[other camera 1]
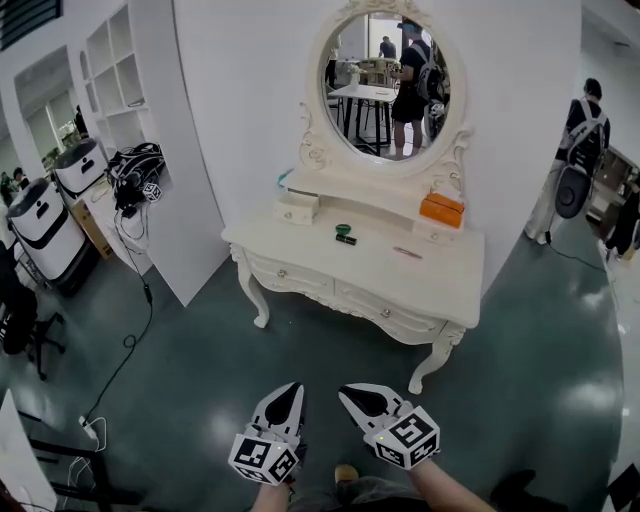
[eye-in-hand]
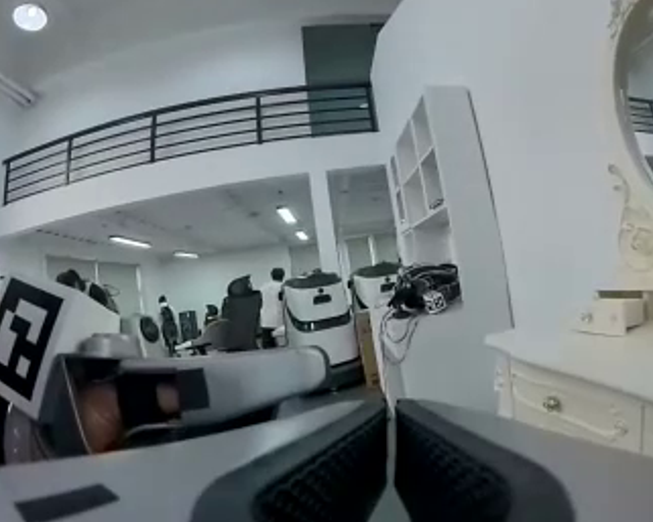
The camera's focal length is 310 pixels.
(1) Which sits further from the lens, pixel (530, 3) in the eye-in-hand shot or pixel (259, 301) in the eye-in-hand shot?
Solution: pixel (259, 301) in the eye-in-hand shot
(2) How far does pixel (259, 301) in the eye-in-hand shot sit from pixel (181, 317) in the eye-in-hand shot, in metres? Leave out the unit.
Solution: 3.8
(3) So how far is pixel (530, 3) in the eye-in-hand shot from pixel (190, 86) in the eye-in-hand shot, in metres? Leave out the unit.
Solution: 4.5
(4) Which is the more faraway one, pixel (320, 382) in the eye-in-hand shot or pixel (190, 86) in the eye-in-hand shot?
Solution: pixel (190, 86) in the eye-in-hand shot
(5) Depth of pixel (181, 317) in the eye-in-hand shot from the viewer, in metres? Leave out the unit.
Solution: 5.7
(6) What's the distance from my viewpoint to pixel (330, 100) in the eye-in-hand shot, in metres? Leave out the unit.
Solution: 3.8
